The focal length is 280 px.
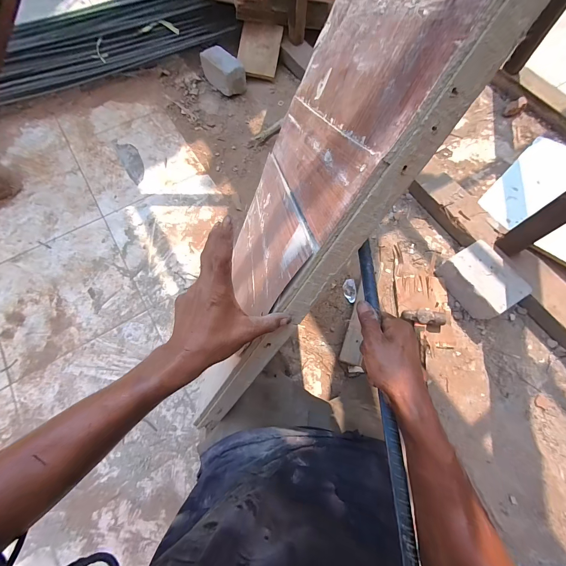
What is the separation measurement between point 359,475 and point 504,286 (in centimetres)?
64.5

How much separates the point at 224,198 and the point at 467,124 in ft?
3.339

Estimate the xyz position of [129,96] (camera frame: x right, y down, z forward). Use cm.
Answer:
(-65.7, -80.0, 120.8)

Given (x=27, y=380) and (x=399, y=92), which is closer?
(x=399, y=92)

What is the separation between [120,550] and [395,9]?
1.046 meters

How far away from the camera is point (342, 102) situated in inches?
14.50

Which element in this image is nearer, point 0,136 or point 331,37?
point 331,37

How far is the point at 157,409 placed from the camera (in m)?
0.737

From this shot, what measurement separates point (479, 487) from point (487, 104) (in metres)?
1.354

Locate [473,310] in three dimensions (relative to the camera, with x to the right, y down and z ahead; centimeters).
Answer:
(56.0, 8.2, 82.8)

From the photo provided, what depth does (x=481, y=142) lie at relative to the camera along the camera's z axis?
1.081 meters

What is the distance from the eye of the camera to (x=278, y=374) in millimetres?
632

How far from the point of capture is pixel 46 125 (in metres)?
1.154

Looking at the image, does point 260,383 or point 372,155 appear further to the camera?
point 260,383

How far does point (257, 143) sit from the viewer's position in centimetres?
109.0

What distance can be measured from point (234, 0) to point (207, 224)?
94.2 centimetres

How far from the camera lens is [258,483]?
0.414m

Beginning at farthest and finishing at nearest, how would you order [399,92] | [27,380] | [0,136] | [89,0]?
1. [89,0]
2. [0,136]
3. [27,380]
4. [399,92]

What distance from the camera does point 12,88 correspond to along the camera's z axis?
1124 mm

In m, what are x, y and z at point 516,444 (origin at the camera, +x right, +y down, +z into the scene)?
(0.585, 0.405, 0.706)

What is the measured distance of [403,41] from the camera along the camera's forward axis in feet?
0.912

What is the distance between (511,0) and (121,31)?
68.65 inches

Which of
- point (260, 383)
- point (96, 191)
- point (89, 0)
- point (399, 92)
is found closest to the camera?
point (399, 92)
